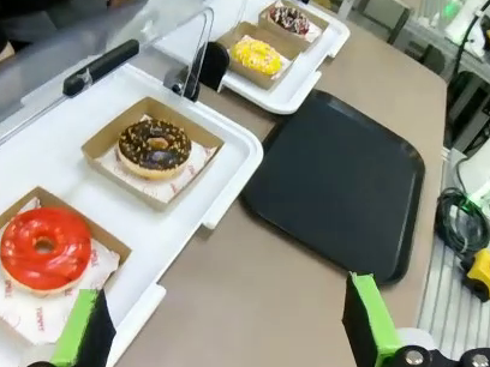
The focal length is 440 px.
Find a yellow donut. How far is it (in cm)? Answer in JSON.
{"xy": [252, 53], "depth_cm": 75.3}
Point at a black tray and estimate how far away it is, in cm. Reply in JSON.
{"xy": [338, 181], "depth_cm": 63.8}
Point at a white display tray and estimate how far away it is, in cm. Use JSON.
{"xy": [41, 155], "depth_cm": 52.4}
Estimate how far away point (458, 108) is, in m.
1.85
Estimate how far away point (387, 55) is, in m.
0.99
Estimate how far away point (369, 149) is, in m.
0.71
